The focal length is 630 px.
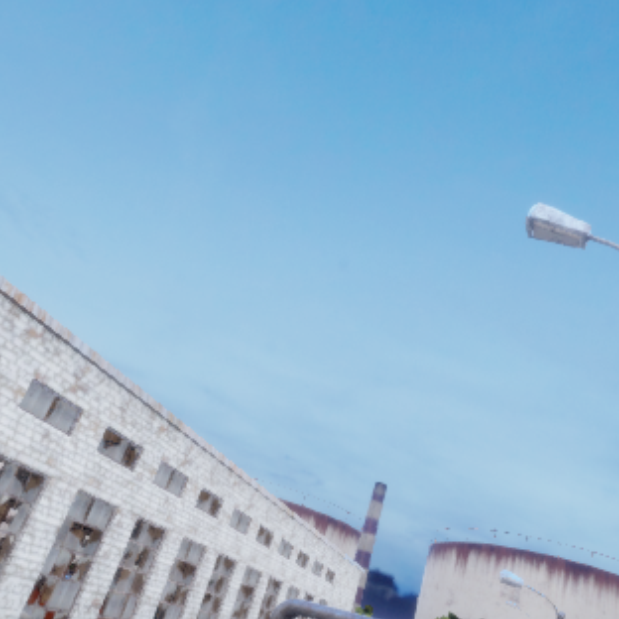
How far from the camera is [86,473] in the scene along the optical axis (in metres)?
25.0

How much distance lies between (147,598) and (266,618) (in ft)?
59.6

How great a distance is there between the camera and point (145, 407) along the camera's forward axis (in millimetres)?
27985

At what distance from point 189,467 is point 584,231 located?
88.4ft

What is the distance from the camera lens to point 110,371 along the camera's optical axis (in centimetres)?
2516

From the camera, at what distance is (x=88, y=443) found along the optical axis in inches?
982

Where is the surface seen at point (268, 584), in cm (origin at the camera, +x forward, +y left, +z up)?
(4633, 266, -2020)

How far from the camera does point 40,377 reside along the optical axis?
73.6 ft

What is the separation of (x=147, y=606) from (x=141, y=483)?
250 inches

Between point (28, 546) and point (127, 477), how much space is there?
514 centimetres

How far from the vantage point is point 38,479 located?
24258mm

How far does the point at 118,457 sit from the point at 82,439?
1573 cm

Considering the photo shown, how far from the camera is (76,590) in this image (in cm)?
2572

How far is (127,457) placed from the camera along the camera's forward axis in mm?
39352

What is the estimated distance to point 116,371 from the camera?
25537 millimetres

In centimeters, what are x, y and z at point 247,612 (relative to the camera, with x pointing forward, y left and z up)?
(4076, 372, -1950)

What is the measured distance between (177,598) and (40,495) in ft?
46.8

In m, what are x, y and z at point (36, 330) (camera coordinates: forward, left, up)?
(22.05, 8.65, -0.77)
